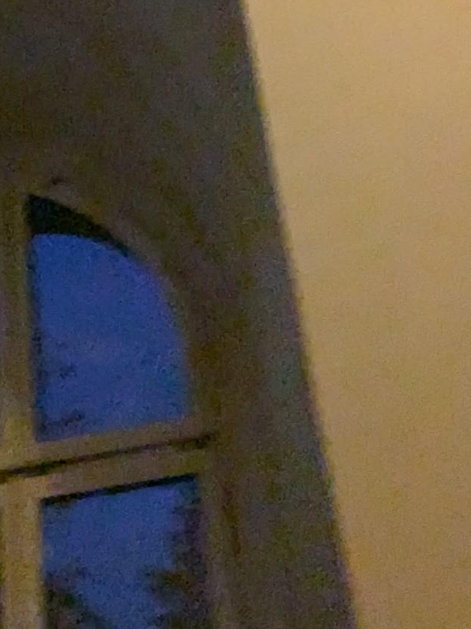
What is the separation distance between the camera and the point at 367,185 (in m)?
1.81

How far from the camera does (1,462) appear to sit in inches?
126

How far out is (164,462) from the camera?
3.16 metres

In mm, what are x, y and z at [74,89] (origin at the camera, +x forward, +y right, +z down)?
(3248, -443, -617)

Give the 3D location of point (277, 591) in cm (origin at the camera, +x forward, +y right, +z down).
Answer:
(287, 9, 64)

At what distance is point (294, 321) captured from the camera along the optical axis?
1.74 metres

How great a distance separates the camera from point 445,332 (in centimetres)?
168

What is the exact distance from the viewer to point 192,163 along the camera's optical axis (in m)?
2.93

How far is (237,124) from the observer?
7.55 ft

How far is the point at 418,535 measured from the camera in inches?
62.1

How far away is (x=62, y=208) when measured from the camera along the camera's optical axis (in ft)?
12.1
